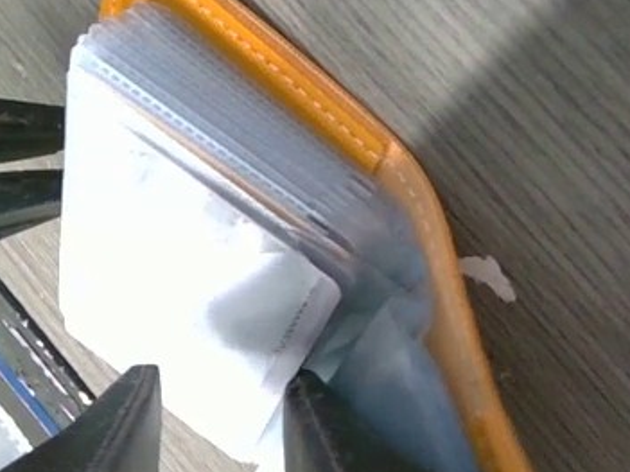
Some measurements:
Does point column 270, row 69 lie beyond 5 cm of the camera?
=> Yes
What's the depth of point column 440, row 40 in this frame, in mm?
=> It's roughly 107 mm from the lens.
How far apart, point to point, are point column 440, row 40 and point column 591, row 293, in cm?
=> Roughly 4.1 cm.
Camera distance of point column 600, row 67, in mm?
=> About 95 mm.
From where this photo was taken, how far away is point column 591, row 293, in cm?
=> About 11.2 cm.
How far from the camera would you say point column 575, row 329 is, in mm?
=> That's 117 mm.
